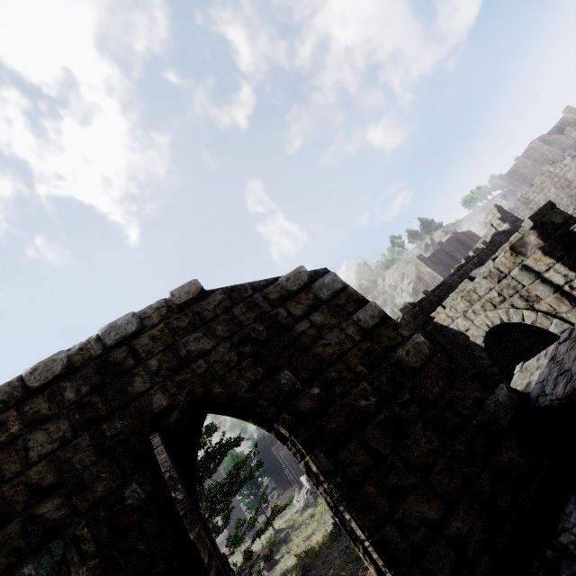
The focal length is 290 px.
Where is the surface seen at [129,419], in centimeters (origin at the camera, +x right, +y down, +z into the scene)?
(-231, 191, 418)

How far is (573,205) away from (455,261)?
17.3 m

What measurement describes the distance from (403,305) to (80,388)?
1213cm

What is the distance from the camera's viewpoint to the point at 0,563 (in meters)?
3.33

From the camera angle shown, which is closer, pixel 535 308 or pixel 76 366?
pixel 76 366

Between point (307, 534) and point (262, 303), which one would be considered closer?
point (262, 303)

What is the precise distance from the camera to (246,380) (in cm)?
455

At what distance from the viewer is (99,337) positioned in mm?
4836

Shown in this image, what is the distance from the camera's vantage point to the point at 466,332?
1052 centimetres

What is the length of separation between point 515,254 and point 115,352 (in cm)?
968

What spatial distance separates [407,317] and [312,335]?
8766 millimetres

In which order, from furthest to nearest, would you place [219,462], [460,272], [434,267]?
[434,267]
[460,272]
[219,462]

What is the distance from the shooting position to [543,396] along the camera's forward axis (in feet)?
13.8

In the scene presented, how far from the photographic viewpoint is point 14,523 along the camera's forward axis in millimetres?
3525

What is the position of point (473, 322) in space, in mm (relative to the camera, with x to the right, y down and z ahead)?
(6403, 1194, 9922)

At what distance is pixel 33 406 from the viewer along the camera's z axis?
167 inches

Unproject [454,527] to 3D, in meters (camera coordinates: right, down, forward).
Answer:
(2.11, 3.04, 3.66)

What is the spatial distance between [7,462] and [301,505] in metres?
28.9

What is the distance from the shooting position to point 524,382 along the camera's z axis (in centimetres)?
524

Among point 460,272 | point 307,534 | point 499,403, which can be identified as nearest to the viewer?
point 499,403

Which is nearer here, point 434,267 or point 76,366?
point 76,366

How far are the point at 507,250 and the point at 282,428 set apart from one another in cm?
777

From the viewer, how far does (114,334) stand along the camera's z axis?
483 cm
